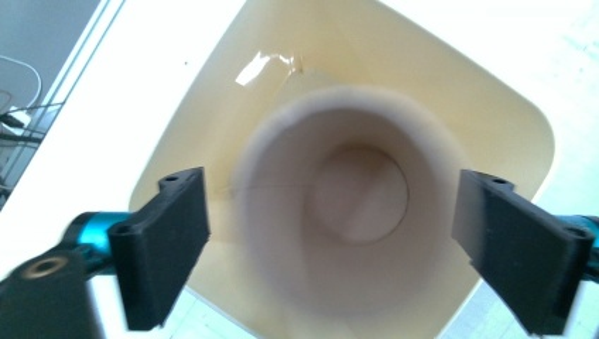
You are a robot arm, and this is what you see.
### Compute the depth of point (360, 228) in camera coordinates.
about 0.274 metres

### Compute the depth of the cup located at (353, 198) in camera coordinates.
about 0.276 metres

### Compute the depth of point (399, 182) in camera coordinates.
about 0.269 metres

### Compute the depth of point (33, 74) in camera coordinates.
about 0.958 metres

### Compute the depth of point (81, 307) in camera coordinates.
about 0.051 metres

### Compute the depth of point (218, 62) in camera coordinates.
about 0.146 metres

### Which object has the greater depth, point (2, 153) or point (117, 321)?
point (2, 153)

